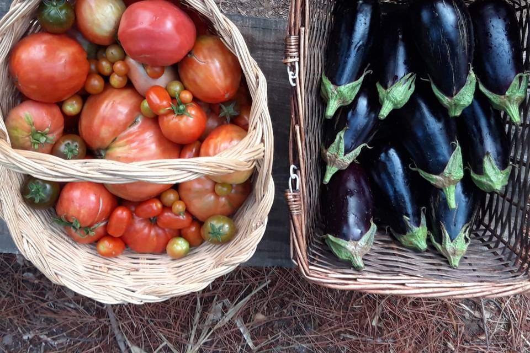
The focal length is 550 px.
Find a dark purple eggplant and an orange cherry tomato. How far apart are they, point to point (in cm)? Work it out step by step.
Dark purple eggplant: pixel (432, 140), depth ≈ 74.5 cm
Orange cherry tomato: pixel (119, 221), depth ≈ 72.6 cm
Offset in the image plane ≈ 43.6 cm
Depth offset = 74.5 - 72.6 = 1.9 cm
Distance = √(offset in the image plane² + depth offset²) = √(43.6² + 1.9²) = 43.6 cm
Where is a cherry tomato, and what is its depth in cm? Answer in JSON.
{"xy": [70, 147], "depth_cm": 71.3}
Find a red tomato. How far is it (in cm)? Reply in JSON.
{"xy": [125, 137], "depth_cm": 71.5}
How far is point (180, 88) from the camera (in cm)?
71.5
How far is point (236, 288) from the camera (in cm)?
98.4
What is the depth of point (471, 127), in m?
0.765
